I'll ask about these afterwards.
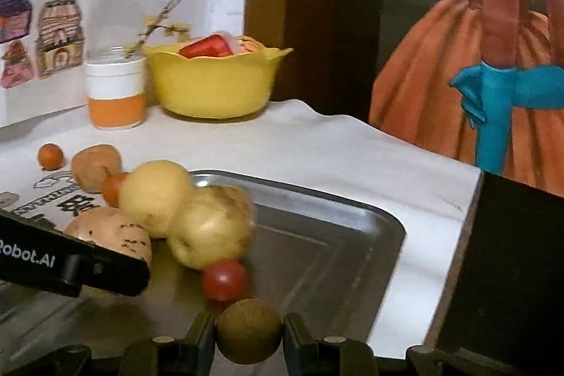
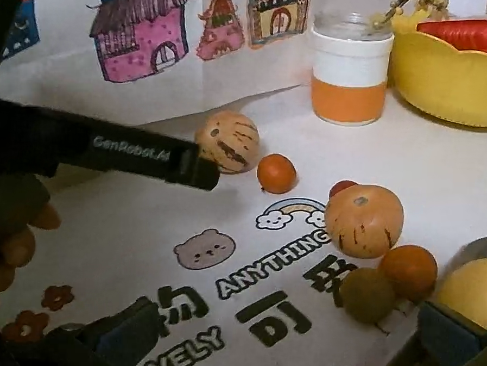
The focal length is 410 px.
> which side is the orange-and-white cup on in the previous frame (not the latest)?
left
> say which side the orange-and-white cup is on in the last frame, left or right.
right
